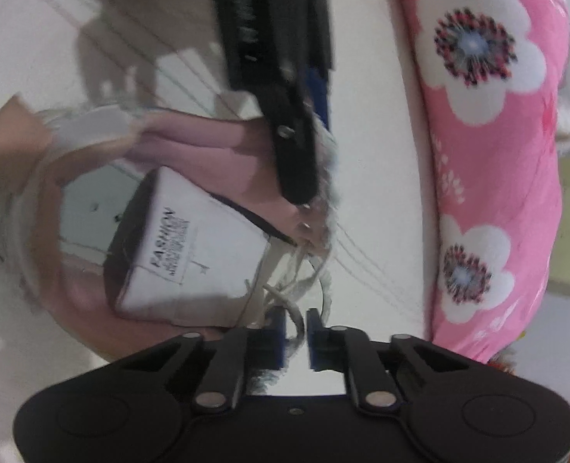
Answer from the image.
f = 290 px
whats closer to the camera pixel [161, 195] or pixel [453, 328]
pixel [161, 195]
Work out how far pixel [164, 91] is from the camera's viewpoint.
15.9 cm
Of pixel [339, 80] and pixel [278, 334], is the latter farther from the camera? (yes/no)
no
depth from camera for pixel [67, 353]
13.9 cm
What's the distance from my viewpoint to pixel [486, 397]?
4.4 cm
